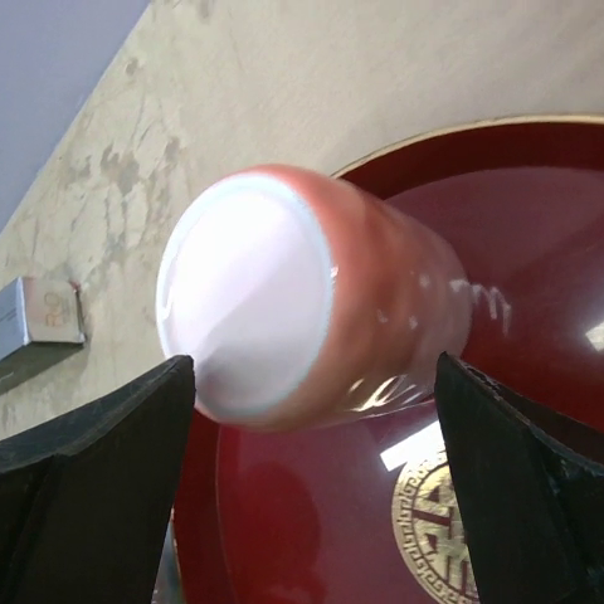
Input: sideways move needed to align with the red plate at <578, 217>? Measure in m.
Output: Should be 0.094 metres right.
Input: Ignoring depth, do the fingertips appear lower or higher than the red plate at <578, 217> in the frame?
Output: In the frame, the fingertips appear lower than the red plate at <578, 217>.
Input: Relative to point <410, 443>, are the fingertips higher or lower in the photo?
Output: The fingertips are higher in the photo.
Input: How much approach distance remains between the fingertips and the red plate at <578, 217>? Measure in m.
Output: 0.056 metres along the approach axis.
